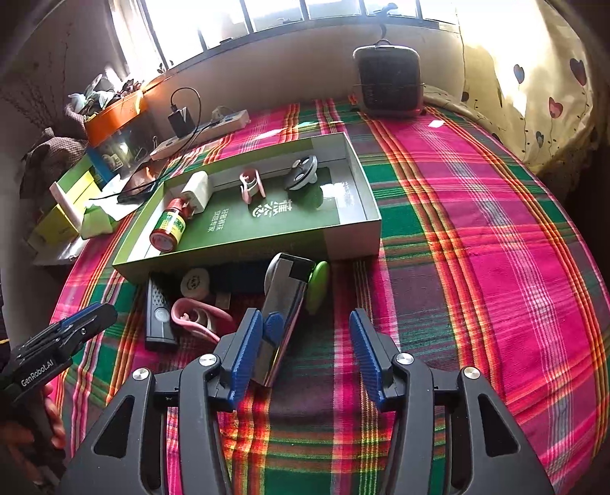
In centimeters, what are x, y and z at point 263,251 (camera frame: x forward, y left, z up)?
(16.3, 2.8, 0.3)

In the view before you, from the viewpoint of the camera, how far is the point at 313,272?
0.427ft

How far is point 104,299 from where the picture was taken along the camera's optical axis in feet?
0.667

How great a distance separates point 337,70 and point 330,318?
22.34 inches

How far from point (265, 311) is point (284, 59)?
589 mm

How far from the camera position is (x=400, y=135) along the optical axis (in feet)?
0.931

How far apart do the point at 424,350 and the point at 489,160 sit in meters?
0.271

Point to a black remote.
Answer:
(159, 312)

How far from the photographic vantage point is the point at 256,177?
0.246 metres

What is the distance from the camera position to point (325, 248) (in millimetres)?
161

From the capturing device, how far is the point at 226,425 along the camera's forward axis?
110 mm

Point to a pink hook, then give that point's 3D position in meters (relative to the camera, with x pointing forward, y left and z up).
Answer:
(191,314), at (0.154, 0.082, -0.043)

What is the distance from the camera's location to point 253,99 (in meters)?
0.506

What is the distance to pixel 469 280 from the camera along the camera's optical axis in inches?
5.35

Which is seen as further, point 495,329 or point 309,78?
point 309,78

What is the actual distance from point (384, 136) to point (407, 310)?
0.260 m

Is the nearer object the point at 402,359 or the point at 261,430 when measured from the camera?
the point at 402,359

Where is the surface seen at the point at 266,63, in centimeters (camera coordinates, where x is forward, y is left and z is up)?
(43.3, 9.2, 47.8)

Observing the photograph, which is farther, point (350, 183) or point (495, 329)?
point (350, 183)
